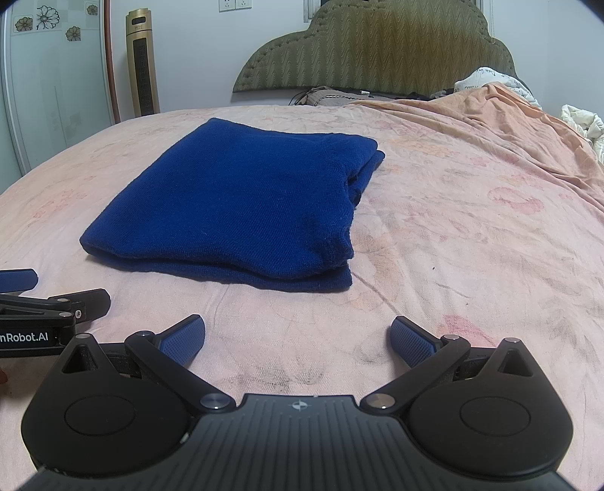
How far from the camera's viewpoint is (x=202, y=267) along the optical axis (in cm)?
17.1

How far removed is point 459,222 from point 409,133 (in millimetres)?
313

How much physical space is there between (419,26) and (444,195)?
1.505 m

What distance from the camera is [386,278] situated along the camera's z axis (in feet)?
0.565

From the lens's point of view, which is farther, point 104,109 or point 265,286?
point 104,109

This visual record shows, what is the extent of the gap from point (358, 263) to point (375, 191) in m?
0.116

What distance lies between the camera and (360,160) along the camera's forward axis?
0.812 ft

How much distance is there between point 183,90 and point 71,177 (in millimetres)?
1217

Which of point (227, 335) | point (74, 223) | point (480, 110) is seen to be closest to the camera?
point (227, 335)

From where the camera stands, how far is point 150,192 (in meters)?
0.208

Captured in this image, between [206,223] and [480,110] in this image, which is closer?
[206,223]

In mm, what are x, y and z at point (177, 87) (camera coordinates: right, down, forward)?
(-659, -911, 1239)

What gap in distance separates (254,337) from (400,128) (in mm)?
496

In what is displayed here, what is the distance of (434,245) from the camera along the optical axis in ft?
0.643

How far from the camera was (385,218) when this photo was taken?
8.98 inches

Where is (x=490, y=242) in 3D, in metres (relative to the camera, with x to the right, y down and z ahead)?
(0.163, -0.010, 0.198)

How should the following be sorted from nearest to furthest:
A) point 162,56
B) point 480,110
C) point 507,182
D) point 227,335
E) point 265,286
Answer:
point 227,335
point 265,286
point 507,182
point 480,110
point 162,56

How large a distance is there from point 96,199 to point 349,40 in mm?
1438

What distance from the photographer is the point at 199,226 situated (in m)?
0.179

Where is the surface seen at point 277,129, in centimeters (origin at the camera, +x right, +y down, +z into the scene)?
(-3.6, -21.6, 45.6)

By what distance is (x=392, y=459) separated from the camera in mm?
40

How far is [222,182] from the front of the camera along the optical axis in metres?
0.226
